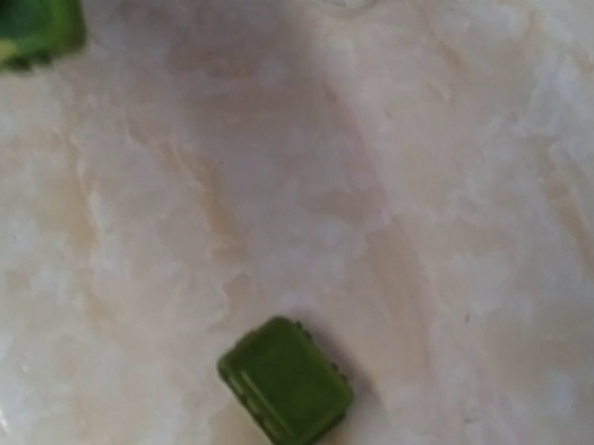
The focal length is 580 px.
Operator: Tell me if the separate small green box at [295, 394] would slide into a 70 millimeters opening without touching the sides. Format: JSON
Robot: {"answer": true}
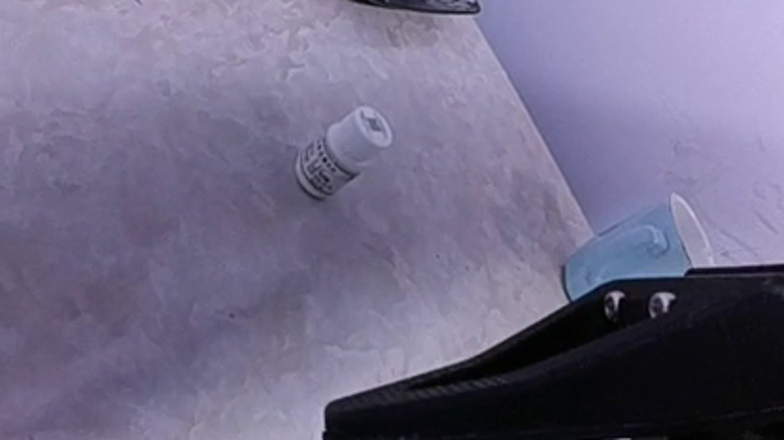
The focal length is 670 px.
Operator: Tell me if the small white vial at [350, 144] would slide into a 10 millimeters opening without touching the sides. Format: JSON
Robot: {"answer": false}
